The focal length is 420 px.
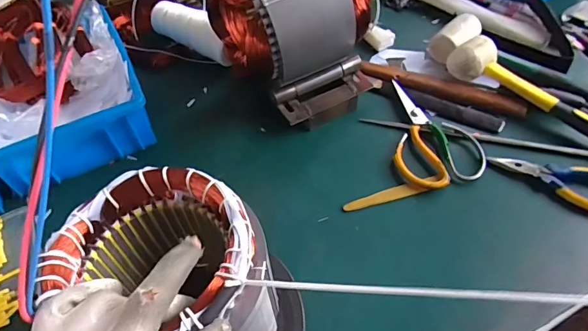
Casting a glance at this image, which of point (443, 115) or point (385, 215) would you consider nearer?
point (385, 215)

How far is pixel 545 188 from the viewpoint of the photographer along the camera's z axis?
0.493 m

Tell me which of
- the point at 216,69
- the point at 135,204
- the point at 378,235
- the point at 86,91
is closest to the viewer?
the point at 135,204

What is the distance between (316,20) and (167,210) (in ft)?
0.938

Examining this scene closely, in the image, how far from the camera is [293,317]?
1.324ft

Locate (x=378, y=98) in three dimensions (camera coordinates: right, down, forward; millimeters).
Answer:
(121, -96, 607)

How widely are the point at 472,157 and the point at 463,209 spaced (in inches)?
2.85

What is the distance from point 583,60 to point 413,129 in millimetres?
318

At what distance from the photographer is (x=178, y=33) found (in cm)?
68.1

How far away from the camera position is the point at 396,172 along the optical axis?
522 millimetres

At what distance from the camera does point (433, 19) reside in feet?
2.396

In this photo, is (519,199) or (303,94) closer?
(519,199)

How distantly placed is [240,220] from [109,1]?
28.84 inches

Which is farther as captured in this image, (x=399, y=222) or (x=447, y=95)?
(x=447, y=95)

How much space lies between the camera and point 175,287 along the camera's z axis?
0.229 meters

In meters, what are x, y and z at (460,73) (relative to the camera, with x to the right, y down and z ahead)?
(0.234, -0.129, 0.596)

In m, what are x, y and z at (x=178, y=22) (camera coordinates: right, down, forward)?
(-0.187, -0.229, 0.680)

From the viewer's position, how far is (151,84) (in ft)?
2.291

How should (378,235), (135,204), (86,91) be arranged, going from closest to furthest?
(135,204), (378,235), (86,91)

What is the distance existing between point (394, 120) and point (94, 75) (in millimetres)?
404

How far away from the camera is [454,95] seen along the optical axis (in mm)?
591

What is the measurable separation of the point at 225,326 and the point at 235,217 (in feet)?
0.250

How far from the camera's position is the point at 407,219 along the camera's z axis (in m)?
0.484
